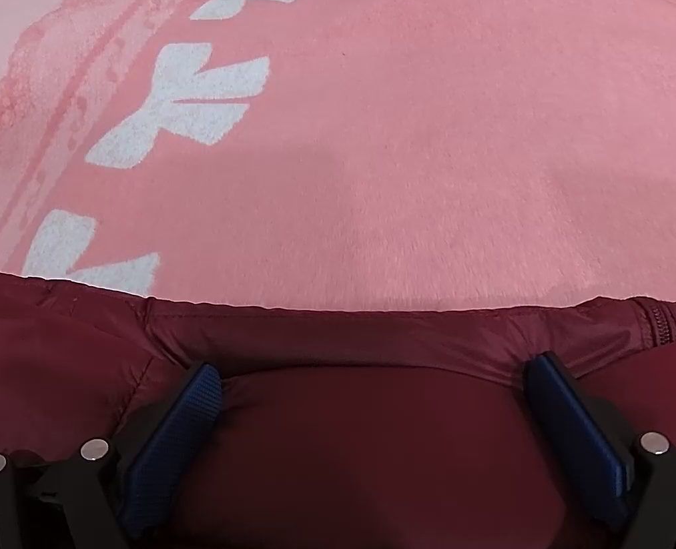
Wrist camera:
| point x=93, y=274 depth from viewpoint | 15 centimetres. |
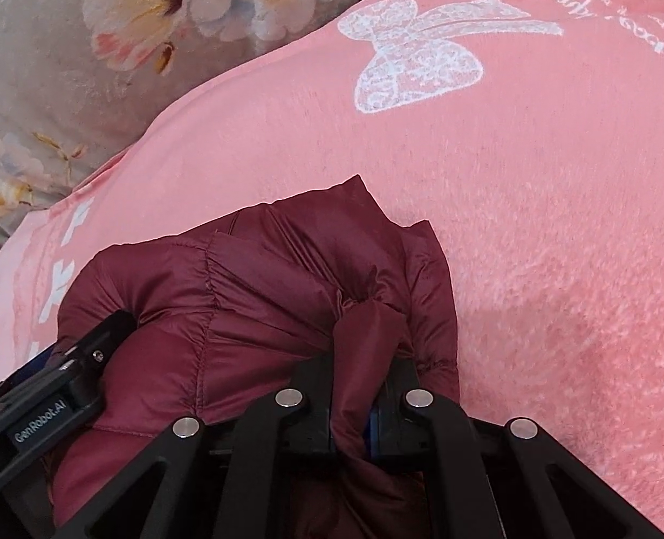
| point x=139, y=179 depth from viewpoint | 38 centimetres. |
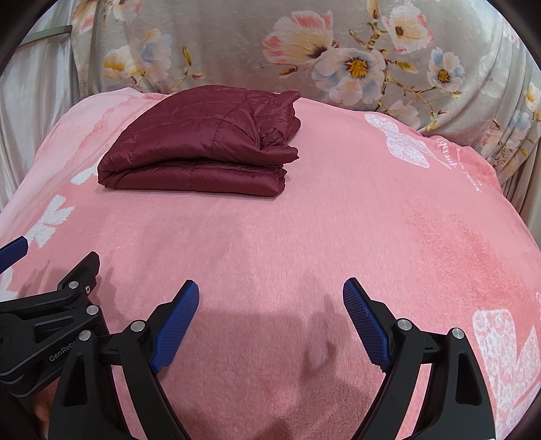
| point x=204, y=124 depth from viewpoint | 20 centimetres. |
